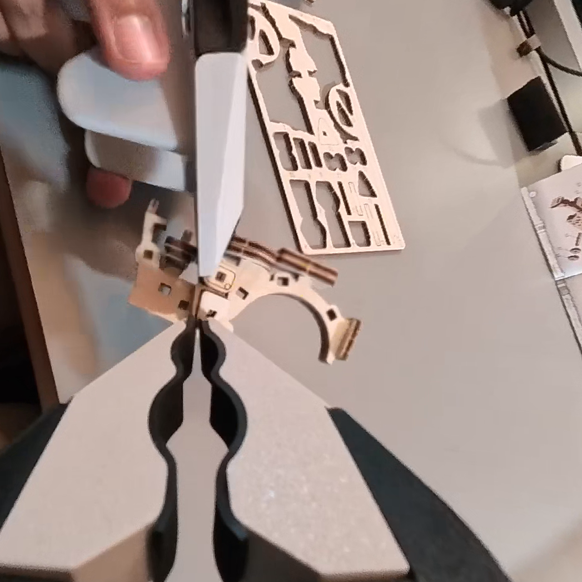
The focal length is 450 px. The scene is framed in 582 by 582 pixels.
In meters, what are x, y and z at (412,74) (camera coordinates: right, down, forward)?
(0.085, -0.160, 0.404)

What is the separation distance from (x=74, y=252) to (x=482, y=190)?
341 millimetres

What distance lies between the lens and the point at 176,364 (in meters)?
0.105

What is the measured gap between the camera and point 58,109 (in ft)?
0.629

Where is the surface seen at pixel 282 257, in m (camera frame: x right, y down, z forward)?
(-0.005, -0.011, 0.170)

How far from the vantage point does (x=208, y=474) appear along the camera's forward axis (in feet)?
0.573

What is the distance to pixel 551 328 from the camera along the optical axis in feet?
1.345

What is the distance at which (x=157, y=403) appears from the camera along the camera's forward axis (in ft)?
0.294

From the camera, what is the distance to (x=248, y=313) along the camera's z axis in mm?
219

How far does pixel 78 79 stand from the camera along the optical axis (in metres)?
0.140

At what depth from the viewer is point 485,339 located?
1.126 ft

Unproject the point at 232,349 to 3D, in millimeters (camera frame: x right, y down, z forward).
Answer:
(-16, 16, 112)

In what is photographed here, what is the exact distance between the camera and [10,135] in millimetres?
173
